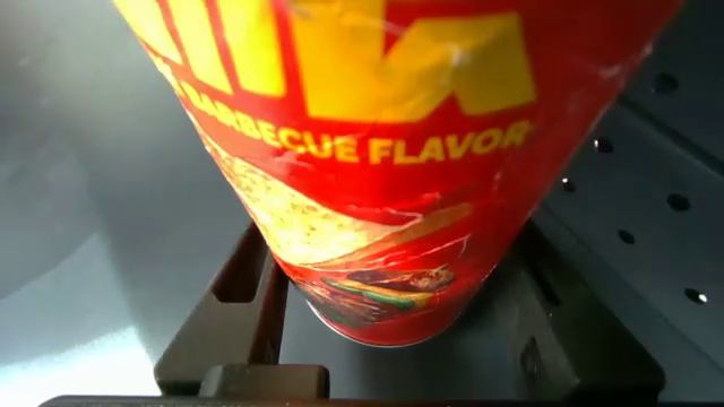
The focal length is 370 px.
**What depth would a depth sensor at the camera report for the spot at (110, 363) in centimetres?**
14.1

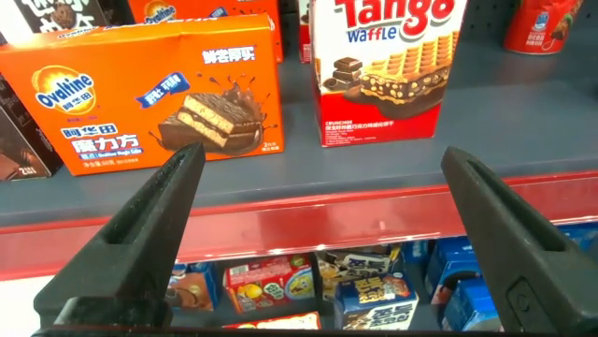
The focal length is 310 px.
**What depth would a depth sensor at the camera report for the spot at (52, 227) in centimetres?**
20.8

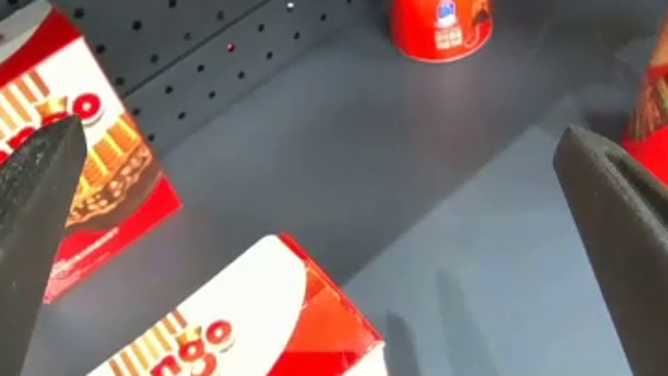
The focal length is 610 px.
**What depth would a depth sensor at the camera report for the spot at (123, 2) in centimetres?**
32.0

